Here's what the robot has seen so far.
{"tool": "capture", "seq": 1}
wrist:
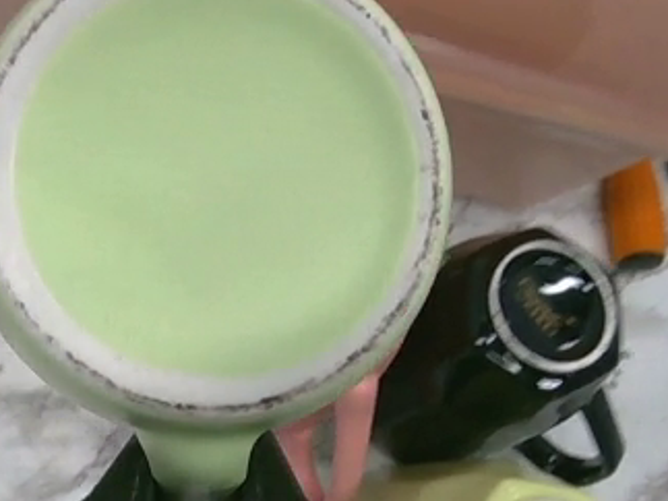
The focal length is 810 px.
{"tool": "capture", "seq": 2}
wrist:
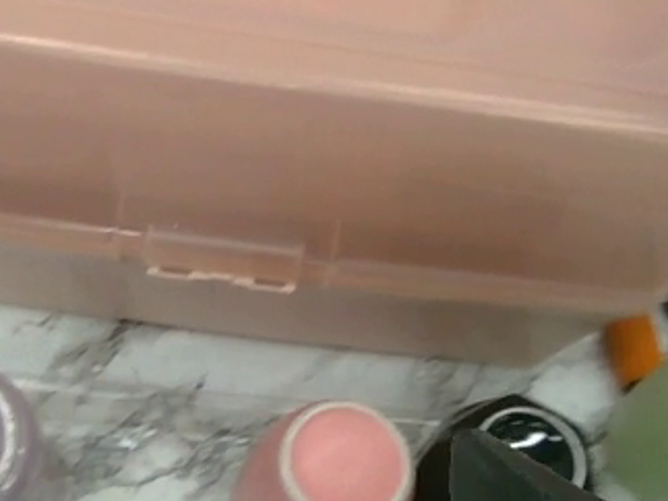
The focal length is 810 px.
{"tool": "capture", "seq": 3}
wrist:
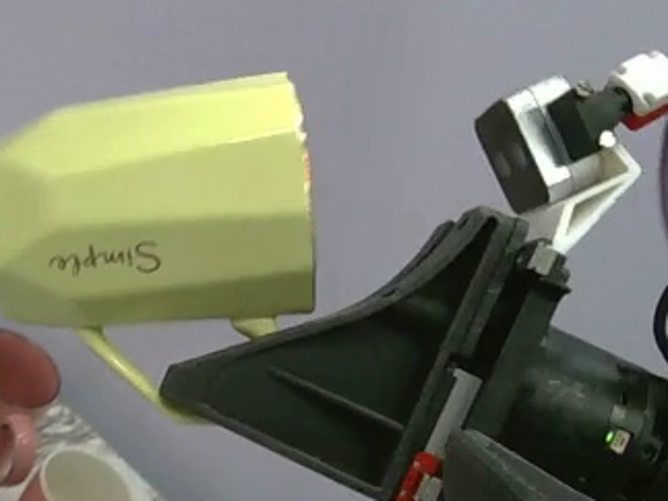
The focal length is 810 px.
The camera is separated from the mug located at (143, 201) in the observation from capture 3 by 246 mm.
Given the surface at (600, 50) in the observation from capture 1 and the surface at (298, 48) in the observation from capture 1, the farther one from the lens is the surface at (600, 50) in the observation from capture 1.
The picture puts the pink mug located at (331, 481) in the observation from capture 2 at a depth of 330 mm.
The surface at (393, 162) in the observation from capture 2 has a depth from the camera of 325 mm.
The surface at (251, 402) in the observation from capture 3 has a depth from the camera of 261 mm.
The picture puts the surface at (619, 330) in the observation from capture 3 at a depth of 686 mm.
